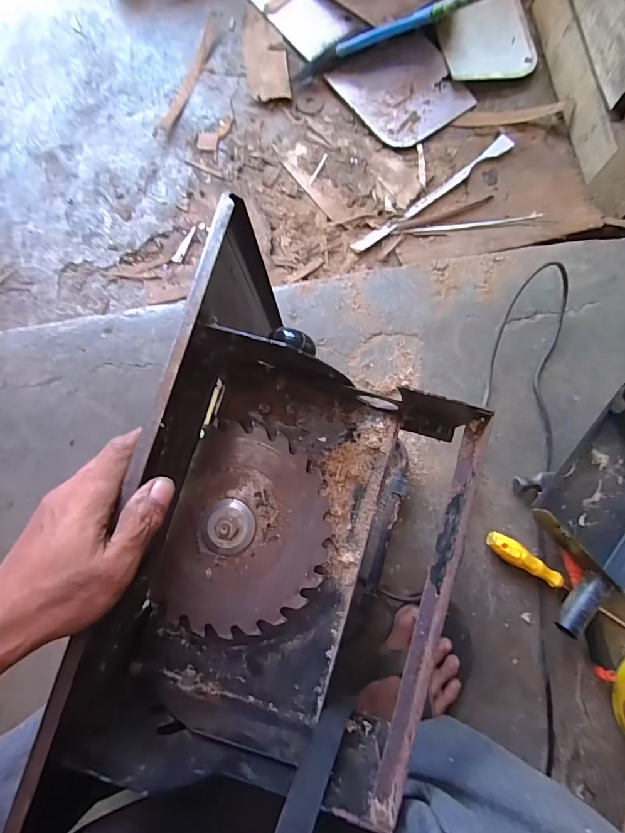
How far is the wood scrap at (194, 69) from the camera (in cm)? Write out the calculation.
Opposite edges: (217, 18), (164, 134)
Physical size ≈ 27.0 cm
Size in pixels = sqrt((217 - 164)^2 + (134 - 18)^2) = 128 px
Focal length ≈ 400 px
Distance from the camera = focal length * physical size / size in pixels = 400 * 27.0 / 128 = 84.4 cm
